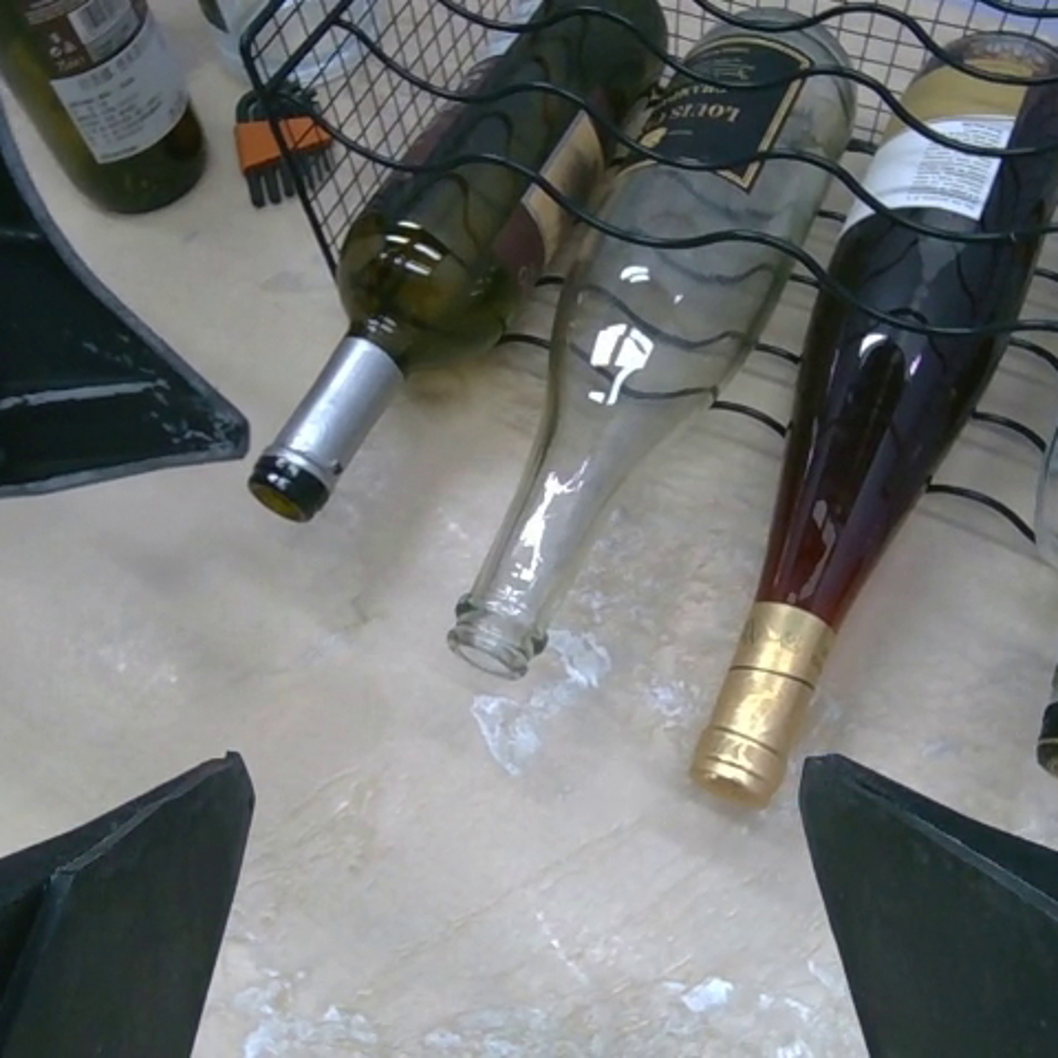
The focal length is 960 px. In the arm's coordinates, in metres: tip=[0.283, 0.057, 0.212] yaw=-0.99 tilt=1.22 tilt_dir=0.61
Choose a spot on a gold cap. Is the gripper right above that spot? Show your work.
Gold cap: at (739, 761)
Going straight down, the gripper lands at: (577, 925)
Gap right in the image ≈ 0.054 m
Gap up in the image ≈ 0.042 m
Image right, in the arm's axes = (cos(yaw), sin(yaw)) = (cos(-0.99), sin(-0.99)) = (0.549, -0.836)
Image up, in the arm's axes = (-sin(yaw), cos(yaw)) = (0.836, 0.549)
Move = gap right × image right + gap up × image up = 0.054 × (0.549, -0.836) + 0.042 × (0.836, 0.549) = (0.065, -0.022) m
New position = tip + move = (0.283, 0.057) + (0.065, -0.022) = (0.348, 0.035) m
Distance to move = √(0.065² + (-0.022)²) = 0.069 m
Lined up (within 0.02 m)? 0.069 ≥ 0.02, so no
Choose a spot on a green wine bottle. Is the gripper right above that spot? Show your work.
Green wine bottle: at (84, 60)
Going straight down, the gripper lands at: (577, 925)
Gap right in the image ≈ -0.200 m
Gap up in the image ≈ 0.341 m
Image right, in the arm's axes = (cos(yaw), sin(yaw)) = (cos(-0.99), sin(-0.99)) = (0.549, -0.836)
Image up, in the arm's axes = (-sin(yaw), cos(yaw)) = (0.836, 0.549)
Move = gap right × image right + gap up × image up = -0.200 × (0.549, -0.836) + 0.341 × (0.836, 0.549) = (0.175, 0.354) m
New position = tip + move = (0.283, 0.057) + (0.175, 0.354) = (0.458, 0.411) m
Distance to move = √(0.175² + 0.354²) = 0.395 m
Lined up (within 0.02 m)? 0.395 ≥ 0.02, so no
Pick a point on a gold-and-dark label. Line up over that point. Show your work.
Gold-and-dark label: at (713, 126)
Going straight down, the gripper lands at: (577, 925)
Gap right in the image ≈ 0.063 m
Gap up in the image ≈ 0.273 m
Image right, in the arm's axes = (cos(yaw), sin(yaw)) = (cos(-0.99), sin(-0.99)) = (0.549, -0.836)
Image up, in the arm's axes = (-sin(yaw), cos(yaw)) = (0.836, 0.549)
Move = gap right × image right + gap up × image up = 0.063 × (0.549, -0.836) + 0.273 × (0.836, 0.549) = (0.263, 0.097) m
New position = tip + move = (0.283, 0.057) + (0.263, 0.097) = (0.546, 0.154) m
Distance to move = √(0.263² + 0.097²) = 0.280 m
Lined up already (within 0.02 m)? 0.280 ≥ 0.02, so no
